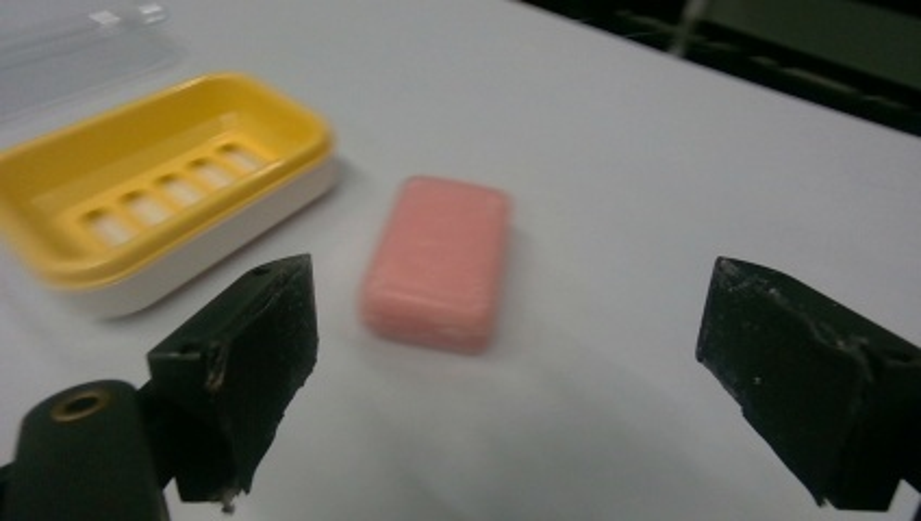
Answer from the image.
10 centimetres: is the pink soap bar at (437, 263) wider than that? Return a boolean. False
Which is at less depth: the yellow slotted soap dish at (140, 181) or the pink soap bar at (437, 263)? The pink soap bar
